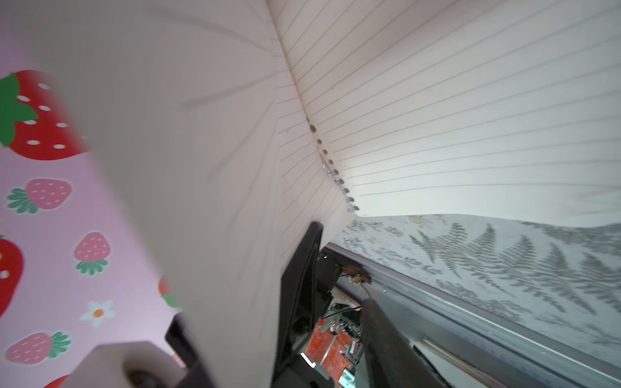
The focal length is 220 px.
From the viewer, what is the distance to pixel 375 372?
82 millimetres

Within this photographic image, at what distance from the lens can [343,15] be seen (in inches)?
4.84

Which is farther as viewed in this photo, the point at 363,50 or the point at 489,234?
the point at 489,234

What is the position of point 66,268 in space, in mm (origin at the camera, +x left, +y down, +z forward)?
(614, 181, 553)

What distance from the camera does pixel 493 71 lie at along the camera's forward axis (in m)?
0.101

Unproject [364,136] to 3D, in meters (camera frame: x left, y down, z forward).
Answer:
(-0.042, -0.038, 0.159)

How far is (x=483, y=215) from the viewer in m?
0.159

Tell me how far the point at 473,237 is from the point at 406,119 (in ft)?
0.399

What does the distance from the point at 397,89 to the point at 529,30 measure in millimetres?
56

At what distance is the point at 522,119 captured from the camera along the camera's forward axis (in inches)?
4.12

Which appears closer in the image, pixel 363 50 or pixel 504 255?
pixel 363 50

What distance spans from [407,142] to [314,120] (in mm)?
71

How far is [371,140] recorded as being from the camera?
159 mm

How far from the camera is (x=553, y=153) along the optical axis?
10.6 centimetres

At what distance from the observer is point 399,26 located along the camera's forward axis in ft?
0.365

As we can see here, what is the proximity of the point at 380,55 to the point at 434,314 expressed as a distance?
0.393m

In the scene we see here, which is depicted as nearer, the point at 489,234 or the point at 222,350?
the point at 222,350
